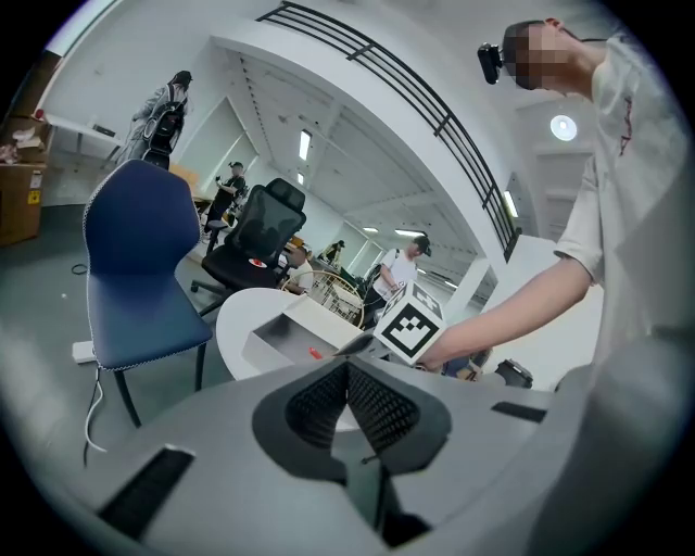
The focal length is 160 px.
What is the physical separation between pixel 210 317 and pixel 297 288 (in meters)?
1.25

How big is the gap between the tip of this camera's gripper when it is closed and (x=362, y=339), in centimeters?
18.4

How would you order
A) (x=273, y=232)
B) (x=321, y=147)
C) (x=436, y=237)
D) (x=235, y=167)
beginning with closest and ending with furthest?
1. (x=273, y=232)
2. (x=235, y=167)
3. (x=321, y=147)
4. (x=436, y=237)

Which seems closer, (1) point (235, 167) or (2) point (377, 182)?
(1) point (235, 167)

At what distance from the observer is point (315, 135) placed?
8.500 ft

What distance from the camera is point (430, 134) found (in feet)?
4.95

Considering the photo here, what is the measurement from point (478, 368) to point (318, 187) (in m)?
6.04

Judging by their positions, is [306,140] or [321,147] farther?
[321,147]

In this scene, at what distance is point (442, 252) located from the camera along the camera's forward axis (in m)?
4.07

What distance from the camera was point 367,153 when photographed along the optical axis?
8.004 feet

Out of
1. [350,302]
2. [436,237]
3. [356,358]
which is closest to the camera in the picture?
[356,358]

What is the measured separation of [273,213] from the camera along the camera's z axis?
1233mm

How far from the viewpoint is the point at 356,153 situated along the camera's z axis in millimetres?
2600

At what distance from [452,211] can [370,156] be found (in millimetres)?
1647

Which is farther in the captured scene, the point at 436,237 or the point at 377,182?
the point at 436,237

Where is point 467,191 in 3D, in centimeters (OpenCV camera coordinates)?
(174.6, -122.5, 189.8)

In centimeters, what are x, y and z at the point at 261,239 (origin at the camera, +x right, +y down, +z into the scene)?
(-69.2, -30.4, 124.1)

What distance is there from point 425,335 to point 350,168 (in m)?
3.92

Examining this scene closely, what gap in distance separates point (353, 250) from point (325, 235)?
1.12 metres

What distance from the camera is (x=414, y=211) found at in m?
3.33

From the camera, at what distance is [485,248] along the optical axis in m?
2.33

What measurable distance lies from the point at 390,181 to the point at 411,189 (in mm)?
438

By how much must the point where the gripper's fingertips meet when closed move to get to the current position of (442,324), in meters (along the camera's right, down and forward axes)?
(0.105, 0.002, 0.063)

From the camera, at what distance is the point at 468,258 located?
333.2 centimetres

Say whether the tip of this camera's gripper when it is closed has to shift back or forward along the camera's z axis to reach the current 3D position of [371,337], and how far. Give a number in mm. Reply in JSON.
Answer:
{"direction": "forward", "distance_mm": 164}

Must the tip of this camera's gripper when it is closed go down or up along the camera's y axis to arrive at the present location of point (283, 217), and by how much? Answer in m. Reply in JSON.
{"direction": "up", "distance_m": 0.545}

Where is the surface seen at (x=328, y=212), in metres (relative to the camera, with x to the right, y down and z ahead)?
(-0.600, -2.204, 5.395)
